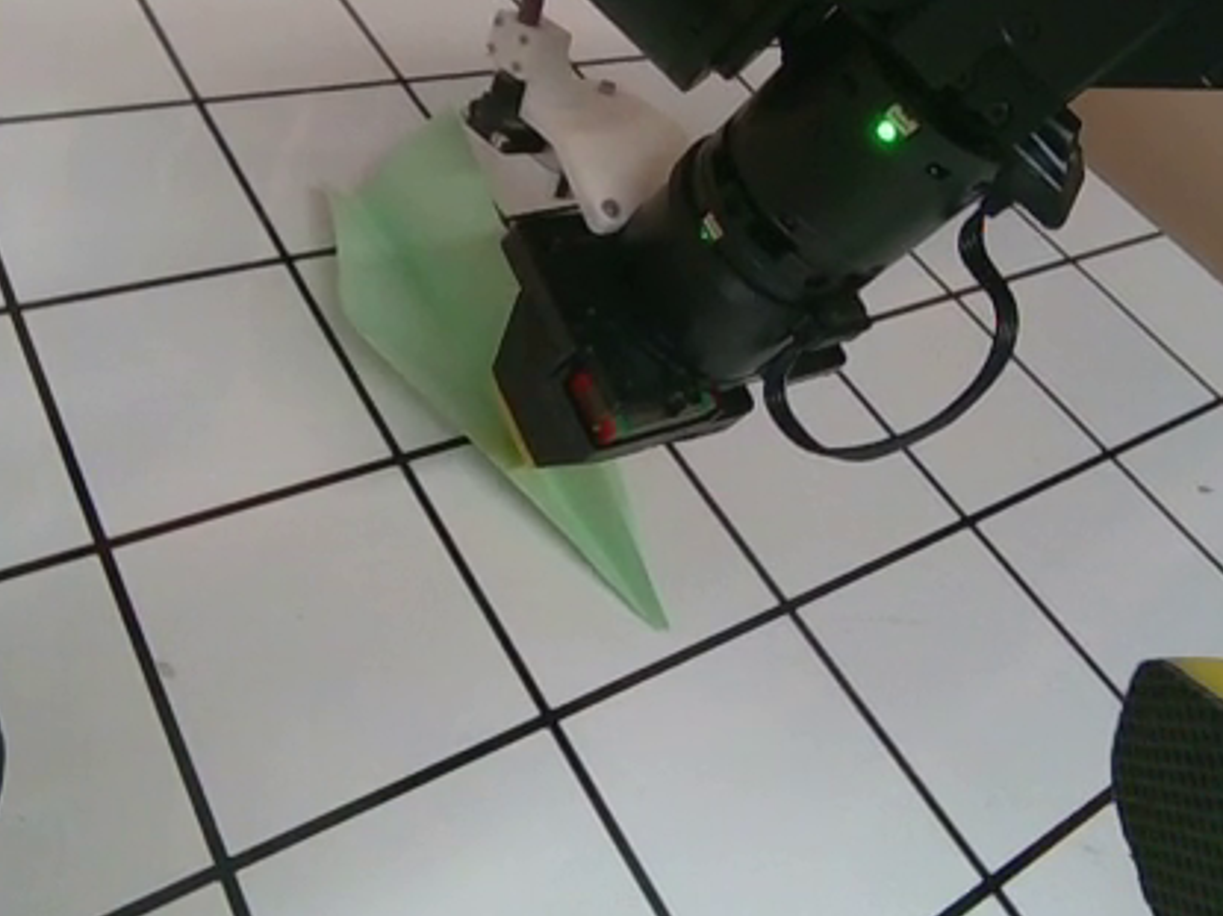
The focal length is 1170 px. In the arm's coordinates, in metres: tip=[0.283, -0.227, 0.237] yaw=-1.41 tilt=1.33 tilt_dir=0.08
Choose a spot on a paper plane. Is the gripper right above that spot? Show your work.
Paper plane: at (405, 266)
Going straight down, the gripper lands: below the image
Gap right in the image ≈ 0.006 m
Gap up in the image ≈ 0.286 m
Image right, in the arm's axes = (cos(yaw), sin(yaw)) = (cos(-1.41), sin(-1.41)) = (0.160, -0.987)
Image up, in the arm's axes = (-sin(yaw), cos(yaw)) = (0.987, 0.160)
Move = gap right · image right + gap up · image up = 0.006 · (0.160, -0.987) + 0.286 · (0.987, 0.160) = (0.283, 0.040) m
Goal = tip + move = (0.283, -0.227) + (0.283, 0.040) = (0.566, -0.187) m
Distance to move = √(0.283² + 0.040²) = 0.286 m
Lined up (within 0.02 m)? 0.286 ≥ 0.02, so no
